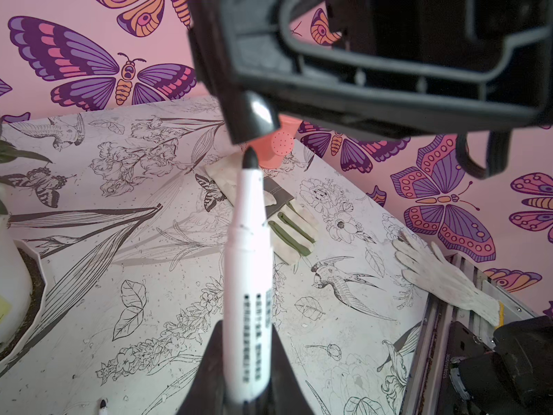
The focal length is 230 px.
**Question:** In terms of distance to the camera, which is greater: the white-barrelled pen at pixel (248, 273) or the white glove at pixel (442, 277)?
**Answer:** The white glove

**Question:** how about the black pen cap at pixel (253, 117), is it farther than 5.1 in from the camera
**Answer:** No

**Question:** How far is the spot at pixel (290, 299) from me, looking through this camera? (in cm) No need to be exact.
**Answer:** 37 cm

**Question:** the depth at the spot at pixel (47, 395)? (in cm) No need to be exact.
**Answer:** 19 cm

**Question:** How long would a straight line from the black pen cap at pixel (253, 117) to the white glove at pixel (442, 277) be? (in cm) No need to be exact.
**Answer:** 62 cm

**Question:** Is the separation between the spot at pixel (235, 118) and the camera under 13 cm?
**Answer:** Yes

